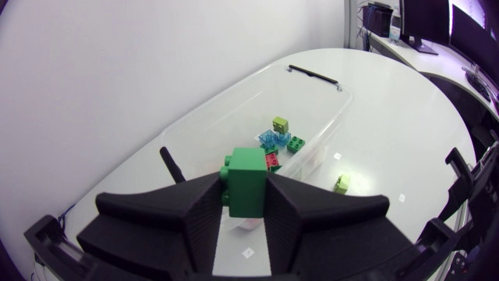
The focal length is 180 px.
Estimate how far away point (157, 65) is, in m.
0.46
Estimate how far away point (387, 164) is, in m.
0.30
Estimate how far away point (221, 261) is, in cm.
25.7
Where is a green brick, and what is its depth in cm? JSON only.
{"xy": [248, 181], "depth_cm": 8.7}
